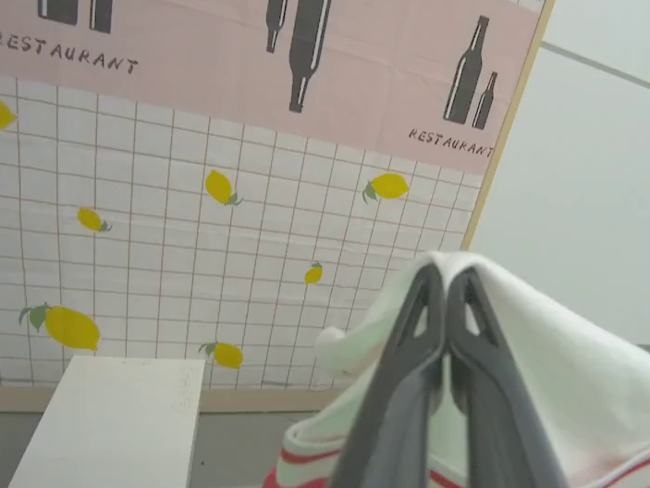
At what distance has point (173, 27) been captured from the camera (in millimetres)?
692

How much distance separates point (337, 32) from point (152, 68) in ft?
0.896

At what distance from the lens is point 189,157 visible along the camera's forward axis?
0.779 meters

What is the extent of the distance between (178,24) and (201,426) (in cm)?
74.8

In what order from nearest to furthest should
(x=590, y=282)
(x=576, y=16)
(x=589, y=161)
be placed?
(x=576, y=16) → (x=589, y=161) → (x=590, y=282)

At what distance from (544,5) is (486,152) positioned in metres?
0.273

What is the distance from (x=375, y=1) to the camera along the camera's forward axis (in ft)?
2.303

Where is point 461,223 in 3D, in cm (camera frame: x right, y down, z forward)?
(27.7, -4.3, 89.5)

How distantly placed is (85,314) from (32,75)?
39.5 cm

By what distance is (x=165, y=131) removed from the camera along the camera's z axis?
75.6cm

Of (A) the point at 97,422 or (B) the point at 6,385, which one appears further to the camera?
(B) the point at 6,385

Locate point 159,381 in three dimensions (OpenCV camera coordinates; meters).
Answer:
(-0.292, 0.247, 0.894)

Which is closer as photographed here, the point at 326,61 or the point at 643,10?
the point at 326,61

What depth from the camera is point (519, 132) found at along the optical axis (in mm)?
1012

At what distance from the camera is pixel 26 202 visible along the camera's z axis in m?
0.781

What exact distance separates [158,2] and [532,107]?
30.28 inches

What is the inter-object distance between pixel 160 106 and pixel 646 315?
5.088 ft

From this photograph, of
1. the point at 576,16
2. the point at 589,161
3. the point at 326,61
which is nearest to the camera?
the point at 326,61

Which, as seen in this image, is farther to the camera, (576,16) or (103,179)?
(576,16)

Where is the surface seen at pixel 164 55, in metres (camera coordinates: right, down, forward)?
(-0.225, -0.271, 0.708)

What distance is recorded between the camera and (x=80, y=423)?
789 millimetres

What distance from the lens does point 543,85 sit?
969 millimetres

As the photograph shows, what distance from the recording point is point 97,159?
0.765m
